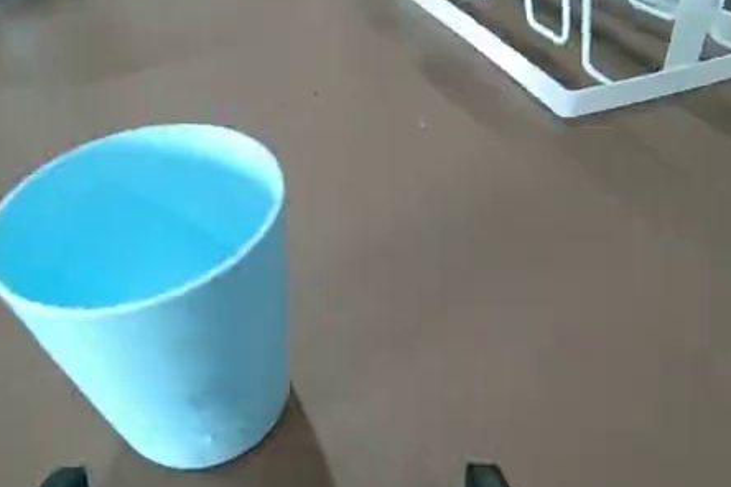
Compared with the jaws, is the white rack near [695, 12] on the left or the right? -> Right.
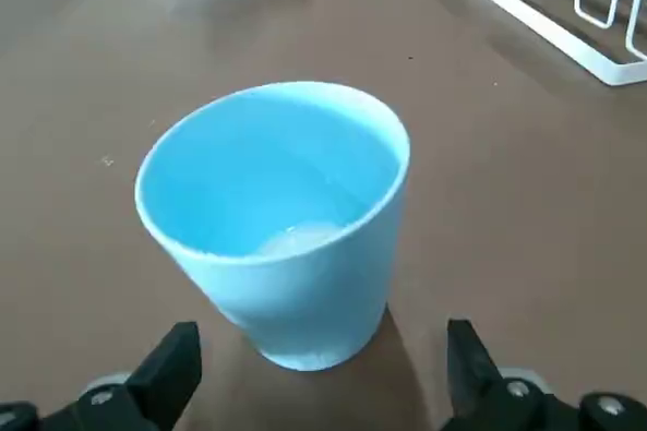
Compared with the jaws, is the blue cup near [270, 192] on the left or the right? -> Left.
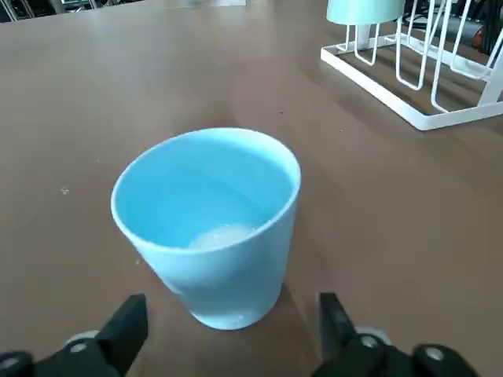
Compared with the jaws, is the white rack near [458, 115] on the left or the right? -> Right.
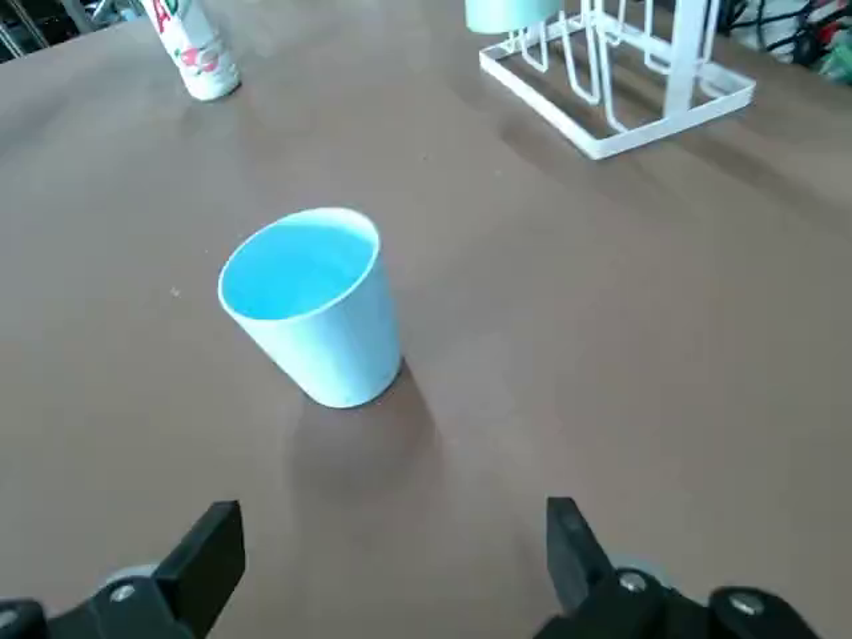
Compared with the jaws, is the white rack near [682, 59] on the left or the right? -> Right.
